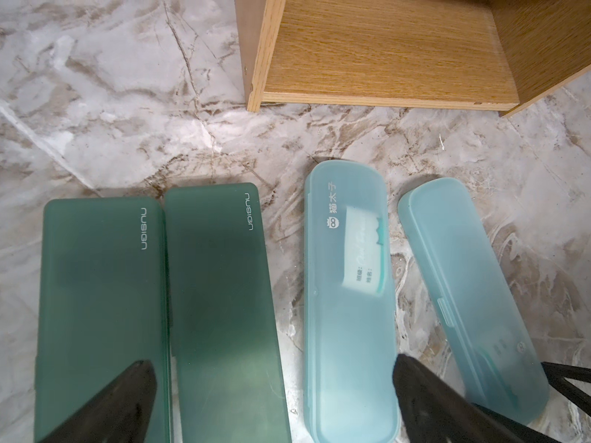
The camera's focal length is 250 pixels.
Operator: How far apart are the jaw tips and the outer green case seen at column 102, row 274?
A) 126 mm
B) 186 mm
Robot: A
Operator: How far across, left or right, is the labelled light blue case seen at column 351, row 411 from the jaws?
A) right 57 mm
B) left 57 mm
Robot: A
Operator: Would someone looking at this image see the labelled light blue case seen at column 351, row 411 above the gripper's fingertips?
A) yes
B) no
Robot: B
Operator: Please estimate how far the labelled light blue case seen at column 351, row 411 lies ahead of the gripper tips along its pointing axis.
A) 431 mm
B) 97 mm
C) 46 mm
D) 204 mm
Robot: C
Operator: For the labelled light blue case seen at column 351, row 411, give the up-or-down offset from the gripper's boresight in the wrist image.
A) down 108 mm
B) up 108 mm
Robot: A
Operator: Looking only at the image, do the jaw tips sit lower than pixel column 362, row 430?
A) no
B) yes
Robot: A
